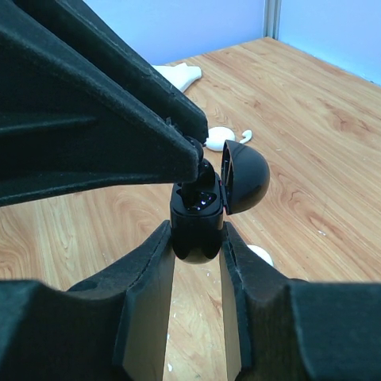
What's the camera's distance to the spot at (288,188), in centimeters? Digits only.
41.0

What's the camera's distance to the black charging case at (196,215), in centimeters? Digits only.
11.0

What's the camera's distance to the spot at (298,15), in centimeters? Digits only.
74.7

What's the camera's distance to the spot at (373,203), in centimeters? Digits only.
37.6

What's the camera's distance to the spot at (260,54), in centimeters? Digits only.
74.9

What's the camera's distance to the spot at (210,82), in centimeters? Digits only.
66.0

